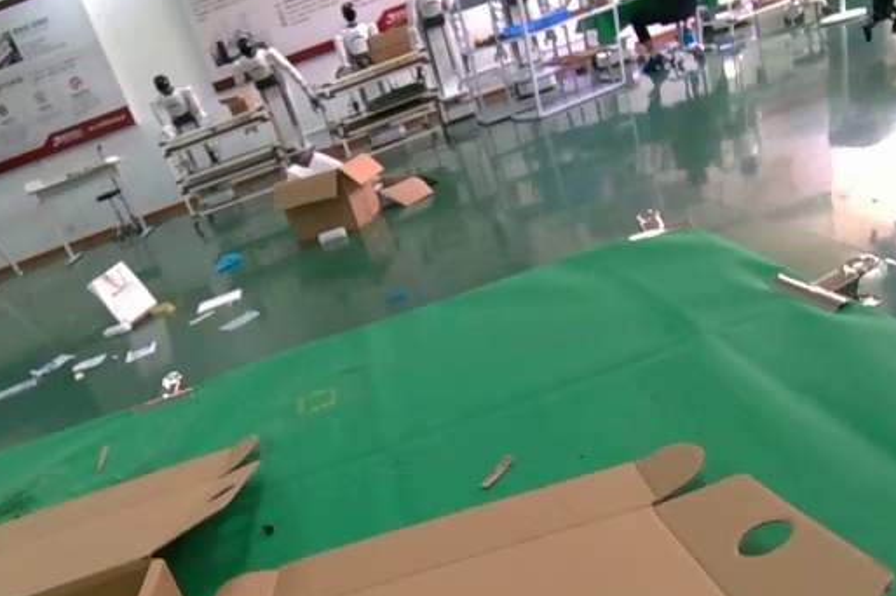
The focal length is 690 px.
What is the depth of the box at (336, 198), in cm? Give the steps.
Actual size: about 60.4 cm
Endpoints: (288, 215), (376, 186)
Size in the image = sqrt((376 - 288)^2 + (215 - 186)^2) = 93 px
Distance from the camera = focal length * actual size / size in the image = 690 * 60.4 / 93 = 448.1 cm
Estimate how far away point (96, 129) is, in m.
6.876
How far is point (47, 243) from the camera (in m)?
7.096
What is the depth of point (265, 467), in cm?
58.3
